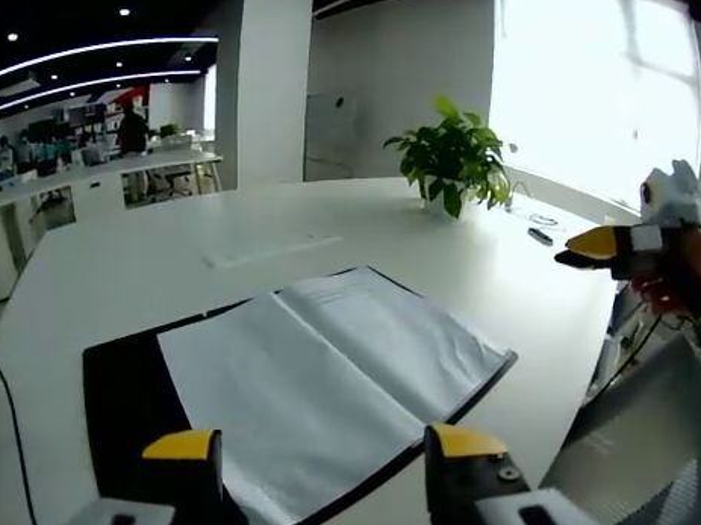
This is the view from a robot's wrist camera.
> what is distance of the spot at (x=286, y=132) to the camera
286.1 centimeters.
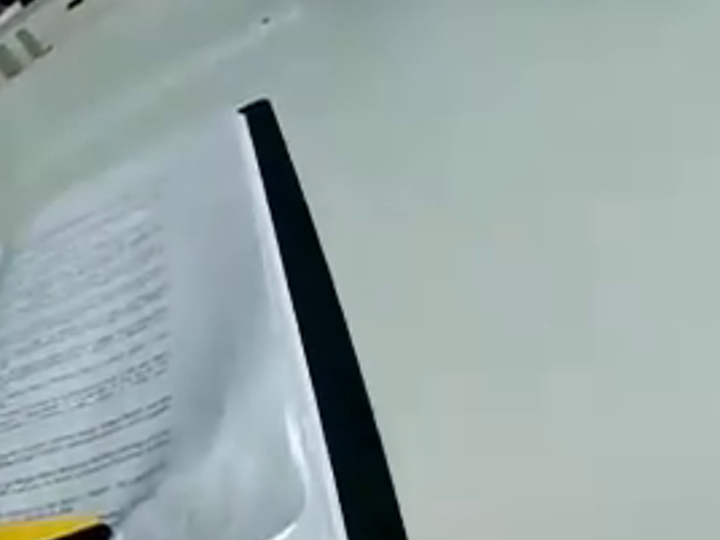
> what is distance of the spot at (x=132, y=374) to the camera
19.7 centimeters.
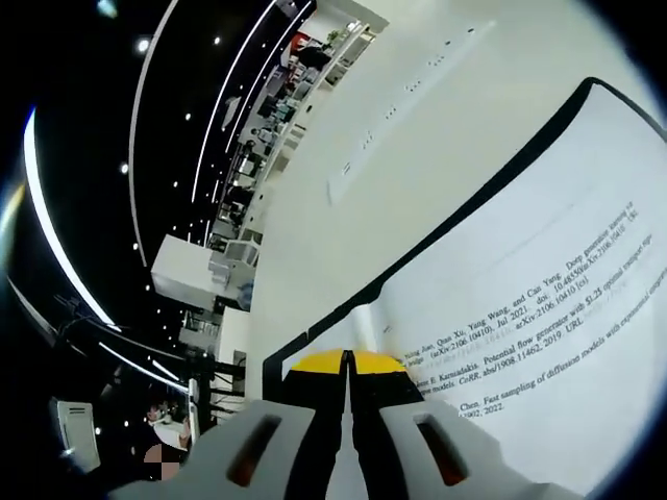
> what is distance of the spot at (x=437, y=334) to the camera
8.1 centimeters.
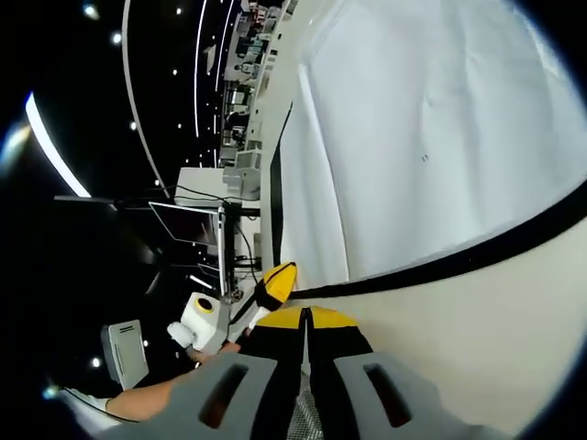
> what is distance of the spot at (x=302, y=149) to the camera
22.4 centimeters.
